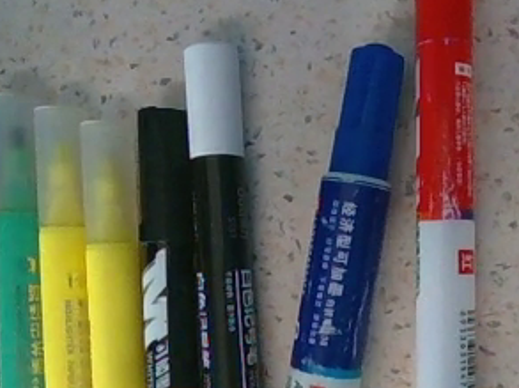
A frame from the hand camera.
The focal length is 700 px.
1. Do you know how wide the blue cap is? Answer in meters.
~0.014 m
2. Please estimate the real-world length of the blue cap, taking its longest visible dimension. Answer in meters.
~0.033 m
3. From this vantage point, how far off is the blue cap? Answer in meters.
~0.176 m
